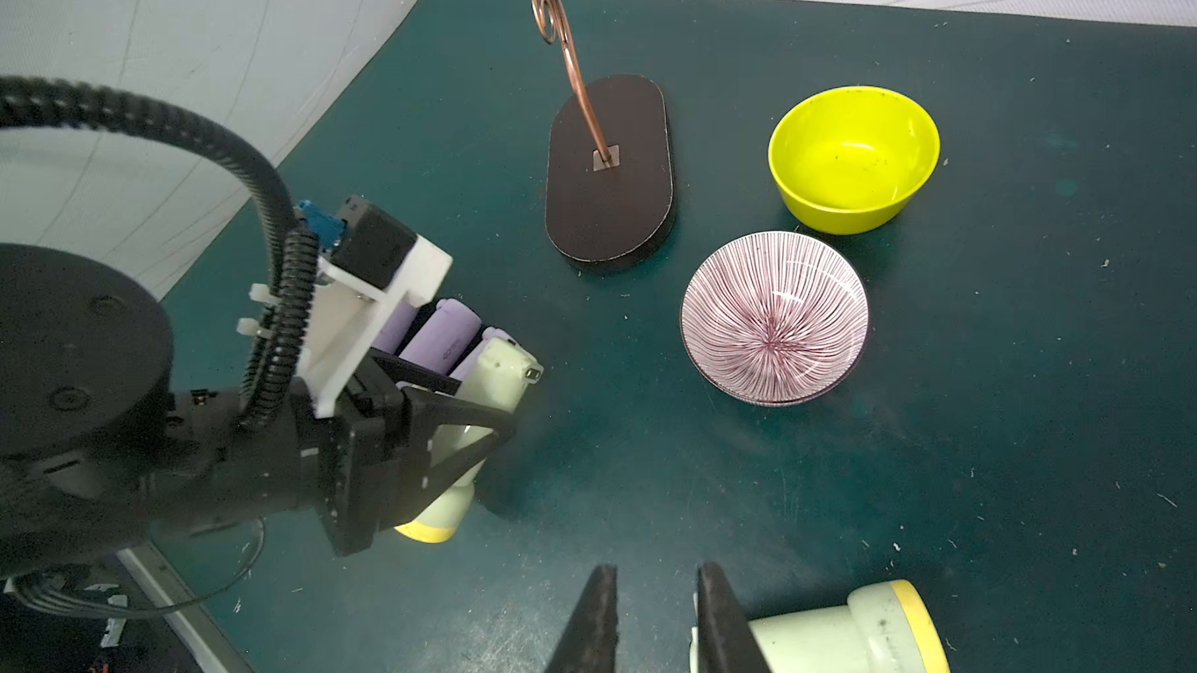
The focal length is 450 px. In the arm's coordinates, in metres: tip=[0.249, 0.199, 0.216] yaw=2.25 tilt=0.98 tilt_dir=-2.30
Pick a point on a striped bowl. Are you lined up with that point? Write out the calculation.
Striped bowl: at (776, 315)
Where the gripper would land, going straight down: (729, 595)
Error right in the image ≈ 0.047 m
Error up in the image ≈ 0.169 m
Image right, in the arm's axes = (cos(yaw), sin(yaw)) = (cos(2.25), sin(2.25)) = (-0.628, 0.778)
Image up, in the arm's axes = (-sin(yaw), cos(yaw)) = (-0.778, -0.628)
Move = error right * image right + error up * image up = 0.047 * (-0.628, 0.778) + 0.169 * (-0.778, -0.628) = (-0.161, -0.070) m
Goal = tip + move = (0.249, 0.199) + (-0.161, -0.070) = (0.088, 0.129) m
Length of the move = sqrt((-0.161)^2 + (-0.070)^2) = 0.176 m
Lined up (within 0.02 m)? 0.176 >= 0.02, so no
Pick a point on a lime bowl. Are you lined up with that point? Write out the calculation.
Lime bowl: at (855, 144)
Where the gripper would land, going straight down: (729, 595)
Error right in the image ≈ 0.128 m
Error up in the image ≈ 0.312 m
Image right, in the arm's axes = (cos(yaw), sin(yaw)) = (cos(2.25), sin(2.25)) = (-0.628, 0.778)
Image up, in the arm's axes = (-sin(yaw), cos(yaw)) = (-0.778, -0.628)
Move = error right * image right + error up * image up = 0.128 * (-0.628, 0.778) + 0.312 * (-0.778, -0.628) = (-0.323, -0.096) m
Goal = tip + move = (0.249, 0.199) + (-0.323, -0.096) = (-0.074, 0.103) m
Length of the move = sqrt((-0.323)^2 + (-0.096)^2) = 0.337 m
Lined up (within 0.02 m)? 0.337 >= 0.02, so no
